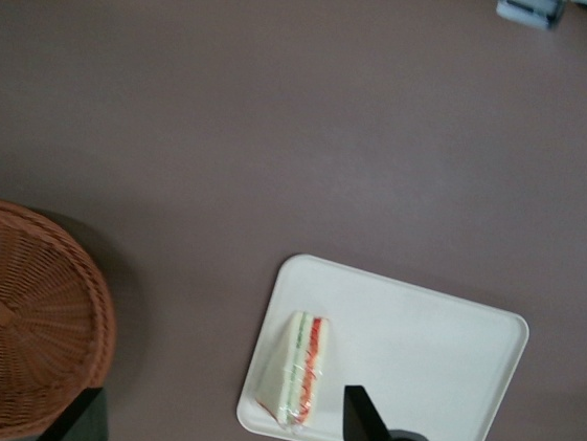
Check the length of the sandwich.
Options: 4.6 cm | 14.5 cm | 8.2 cm

14.5 cm

Distance of the basket at column 13, row 315 relative to the sandwich at column 300, row 367?
Options: 347.1 cm | 77.4 cm | 163.9 cm | 36.6 cm

36.6 cm

Is the basket nearer the camera than the tray, or is it the reverse?
Options: the tray | the basket

the basket

